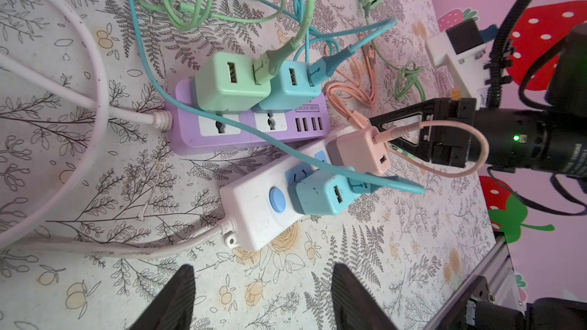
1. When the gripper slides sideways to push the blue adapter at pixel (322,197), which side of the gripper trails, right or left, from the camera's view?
left
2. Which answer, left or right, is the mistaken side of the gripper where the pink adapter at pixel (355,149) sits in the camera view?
left
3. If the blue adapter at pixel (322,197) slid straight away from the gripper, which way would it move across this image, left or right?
right
